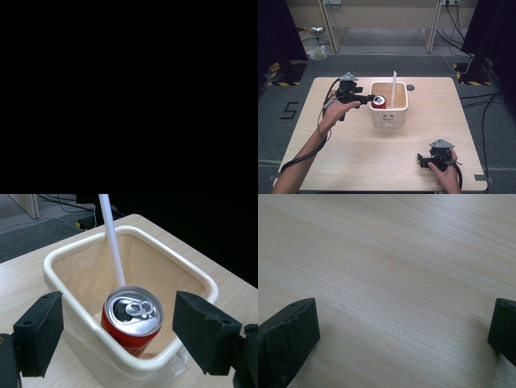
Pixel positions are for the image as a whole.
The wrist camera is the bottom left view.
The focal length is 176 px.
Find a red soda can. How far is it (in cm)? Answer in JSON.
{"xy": [132, 318], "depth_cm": 15.3}
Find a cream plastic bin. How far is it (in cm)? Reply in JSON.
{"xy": [68, 249], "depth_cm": 20.1}
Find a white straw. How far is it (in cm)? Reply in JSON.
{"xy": [112, 238], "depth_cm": 22.8}
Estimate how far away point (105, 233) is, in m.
0.234
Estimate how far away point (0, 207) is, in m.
1.609
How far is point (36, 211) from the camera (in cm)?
152.8
